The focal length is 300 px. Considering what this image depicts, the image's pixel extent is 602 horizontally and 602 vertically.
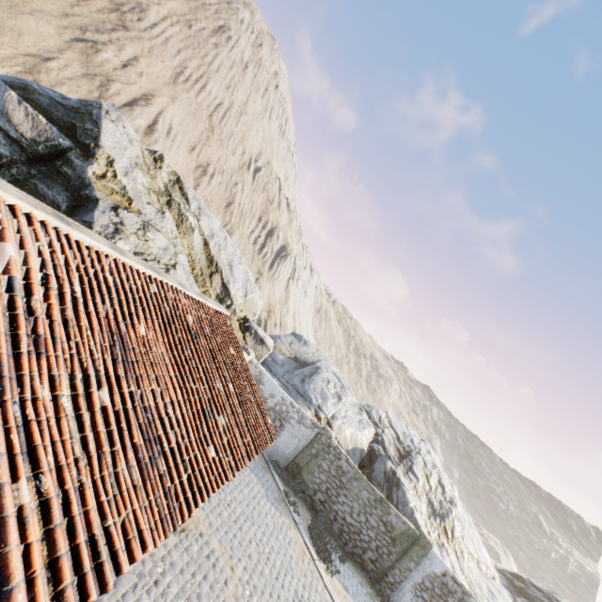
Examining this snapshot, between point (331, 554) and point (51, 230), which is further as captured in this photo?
point (331, 554)

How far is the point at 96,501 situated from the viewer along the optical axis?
114 inches

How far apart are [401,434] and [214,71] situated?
53.0 m

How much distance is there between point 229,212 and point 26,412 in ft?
128

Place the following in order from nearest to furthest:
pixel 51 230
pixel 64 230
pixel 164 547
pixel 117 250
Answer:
pixel 51 230 < pixel 64 230 < pixel 117 250 < pixel 164 547

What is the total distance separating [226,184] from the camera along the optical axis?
4081 cm

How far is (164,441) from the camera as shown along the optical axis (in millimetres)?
4148

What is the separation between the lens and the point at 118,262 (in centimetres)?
520

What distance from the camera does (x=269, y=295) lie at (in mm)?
40375

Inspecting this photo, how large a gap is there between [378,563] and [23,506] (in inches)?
658

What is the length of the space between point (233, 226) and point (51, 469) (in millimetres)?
38506

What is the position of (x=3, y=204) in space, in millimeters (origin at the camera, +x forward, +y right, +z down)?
(3445, -3408, -1104)

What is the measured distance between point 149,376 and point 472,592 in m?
23.5

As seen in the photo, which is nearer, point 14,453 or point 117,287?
point 14,453

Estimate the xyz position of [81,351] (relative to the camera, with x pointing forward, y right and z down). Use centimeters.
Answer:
(355, -259, 59)

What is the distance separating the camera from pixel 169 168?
16.0 meters

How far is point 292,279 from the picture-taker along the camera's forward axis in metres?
47.4

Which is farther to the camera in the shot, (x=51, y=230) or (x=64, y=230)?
(x=64, y=230)

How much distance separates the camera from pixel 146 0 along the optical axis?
118 ft

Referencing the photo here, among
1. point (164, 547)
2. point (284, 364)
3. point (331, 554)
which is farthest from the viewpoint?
point (284, 364)

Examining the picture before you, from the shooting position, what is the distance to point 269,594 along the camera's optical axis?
27.8 feet

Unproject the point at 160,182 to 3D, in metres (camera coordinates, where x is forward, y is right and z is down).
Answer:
(15.16, -7.08, -5.95)

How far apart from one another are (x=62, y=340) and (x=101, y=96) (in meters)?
33.5
